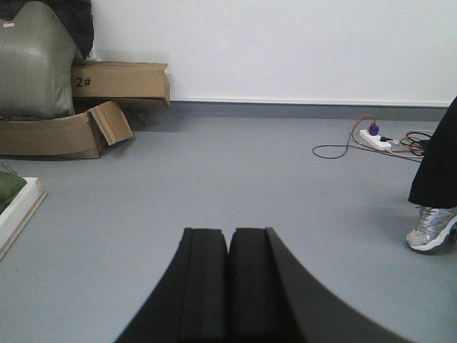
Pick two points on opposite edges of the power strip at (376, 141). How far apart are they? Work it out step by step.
True span ≈ 19.8 cm
Edge pixels: (360, 133), (390, 148)
Span in pixels = √((390 - 360)² + (148 - 133)²) = 34 px
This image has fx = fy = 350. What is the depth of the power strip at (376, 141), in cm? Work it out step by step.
Depth = focal length × true span / span in pixels = 350 × 19.8 / 34 = 203.8 cm
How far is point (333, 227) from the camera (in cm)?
148.1
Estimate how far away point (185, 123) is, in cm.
230.3
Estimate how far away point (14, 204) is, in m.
1.420
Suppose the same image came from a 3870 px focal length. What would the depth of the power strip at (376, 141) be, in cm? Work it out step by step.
Depth = focal length × true span / span in pixels = 3870 × 19.8 / 34 = 2253.7 cm
